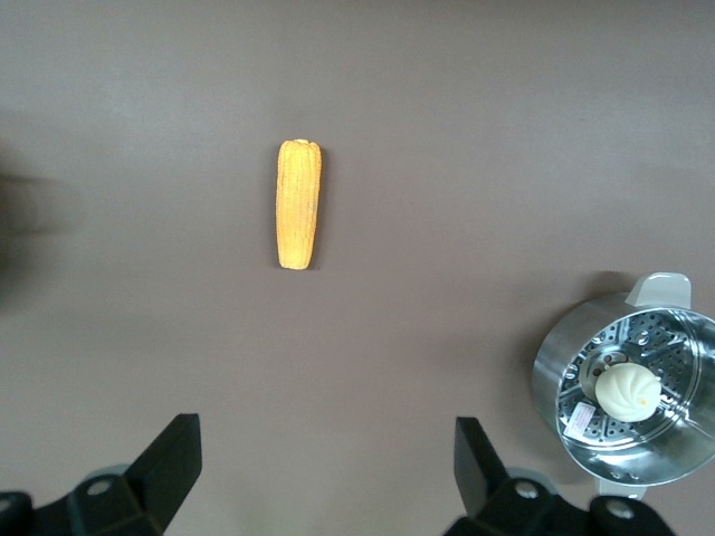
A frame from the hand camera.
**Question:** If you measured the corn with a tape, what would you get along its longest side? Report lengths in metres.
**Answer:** 0.153 meters.

